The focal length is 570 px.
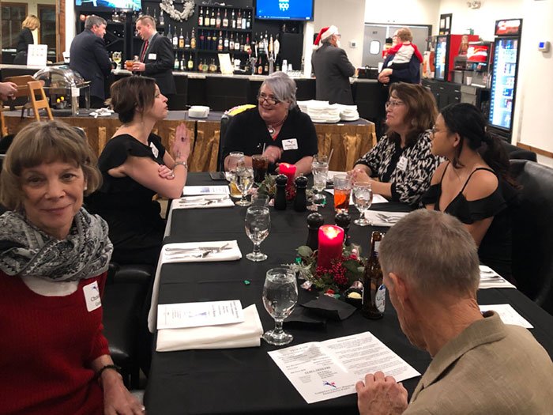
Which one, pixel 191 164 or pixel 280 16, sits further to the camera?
pixel 280 16

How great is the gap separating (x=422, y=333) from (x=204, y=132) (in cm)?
461

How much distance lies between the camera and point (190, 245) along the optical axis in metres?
2.24

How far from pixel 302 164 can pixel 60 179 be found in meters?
2.32

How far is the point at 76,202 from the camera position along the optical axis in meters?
1.68

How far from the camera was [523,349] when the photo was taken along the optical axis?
3.33 feet

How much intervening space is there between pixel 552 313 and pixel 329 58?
5751 mm

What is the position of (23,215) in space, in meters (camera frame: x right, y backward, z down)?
(-0.71, -1.60, 0.02)

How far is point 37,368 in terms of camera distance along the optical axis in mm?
1504

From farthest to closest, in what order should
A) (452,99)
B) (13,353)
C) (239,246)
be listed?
(452,99), (239,246), (13,353)

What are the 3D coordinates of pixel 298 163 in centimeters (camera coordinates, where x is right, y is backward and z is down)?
(15, -384, -30)

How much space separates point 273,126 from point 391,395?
9.24 ft

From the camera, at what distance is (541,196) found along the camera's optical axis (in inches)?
101

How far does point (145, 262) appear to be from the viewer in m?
2.96

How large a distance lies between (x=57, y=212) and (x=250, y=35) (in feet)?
29.7

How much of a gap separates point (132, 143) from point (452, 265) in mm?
2111

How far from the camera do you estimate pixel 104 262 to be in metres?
1.73

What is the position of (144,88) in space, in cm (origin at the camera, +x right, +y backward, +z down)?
(-71, -307, -64)

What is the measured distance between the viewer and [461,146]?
8.68 feet

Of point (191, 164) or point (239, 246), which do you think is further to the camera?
point (191, 164)

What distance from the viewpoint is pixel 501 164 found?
8.58ft

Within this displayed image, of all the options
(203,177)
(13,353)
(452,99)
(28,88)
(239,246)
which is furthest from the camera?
(452,99)

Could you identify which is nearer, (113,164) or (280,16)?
(113,164)
